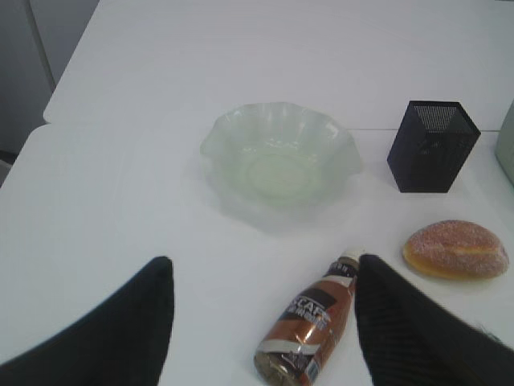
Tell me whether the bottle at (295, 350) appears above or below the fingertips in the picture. below
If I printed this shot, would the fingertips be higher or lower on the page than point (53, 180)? lower
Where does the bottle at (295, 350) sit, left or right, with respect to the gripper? right
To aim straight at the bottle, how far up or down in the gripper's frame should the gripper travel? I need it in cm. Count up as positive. -18.8
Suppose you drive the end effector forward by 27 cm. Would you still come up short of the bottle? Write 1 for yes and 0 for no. 0
